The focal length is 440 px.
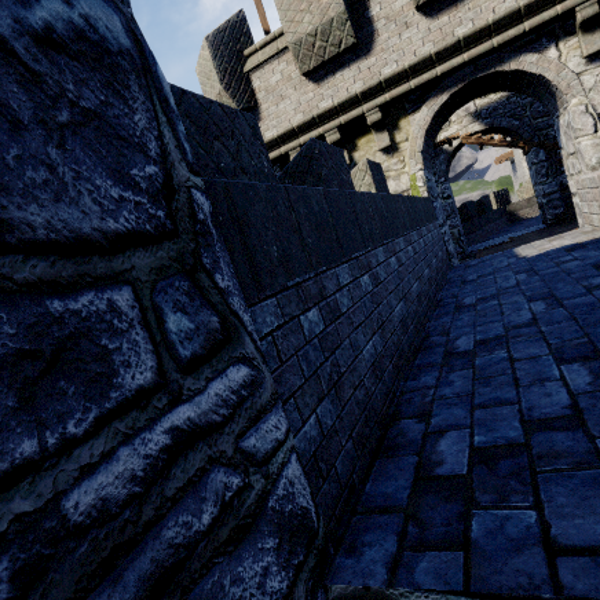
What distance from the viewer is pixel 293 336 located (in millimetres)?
2159

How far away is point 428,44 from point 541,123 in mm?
8990

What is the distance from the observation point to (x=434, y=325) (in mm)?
5606

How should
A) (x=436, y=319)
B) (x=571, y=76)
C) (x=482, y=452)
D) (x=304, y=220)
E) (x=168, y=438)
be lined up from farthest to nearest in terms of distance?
(x=571, y=76)
(x=436, y=319)
(x=304, y=220)
(x=482, y=452)
(x=168, y=438)

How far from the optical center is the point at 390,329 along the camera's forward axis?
3.94 meters

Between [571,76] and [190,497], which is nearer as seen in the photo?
[190,497]

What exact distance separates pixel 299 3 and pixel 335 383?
399 inches

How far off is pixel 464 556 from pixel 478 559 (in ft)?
0.18

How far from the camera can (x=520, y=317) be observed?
15.4 ft

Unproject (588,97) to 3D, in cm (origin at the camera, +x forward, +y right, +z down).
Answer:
(949, 550, -386)

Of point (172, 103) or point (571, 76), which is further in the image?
point (571, 76)

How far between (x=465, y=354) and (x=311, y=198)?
216 cm

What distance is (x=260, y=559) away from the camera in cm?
138

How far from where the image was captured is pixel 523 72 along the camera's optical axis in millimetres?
9848

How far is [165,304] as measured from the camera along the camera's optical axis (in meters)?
1.32

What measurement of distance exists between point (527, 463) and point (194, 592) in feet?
5.68

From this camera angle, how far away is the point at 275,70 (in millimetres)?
10960

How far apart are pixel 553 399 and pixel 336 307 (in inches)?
54.0

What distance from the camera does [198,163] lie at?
10.0 feet

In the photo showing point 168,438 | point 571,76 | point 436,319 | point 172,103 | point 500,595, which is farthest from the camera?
point 571,76

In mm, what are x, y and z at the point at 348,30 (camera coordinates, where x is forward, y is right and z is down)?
(9928, 952, -5608)

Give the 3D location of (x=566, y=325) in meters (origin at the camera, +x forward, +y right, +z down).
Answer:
(3.98, 2.23, 0.24)

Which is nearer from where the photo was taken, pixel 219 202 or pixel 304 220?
pixel 219 202
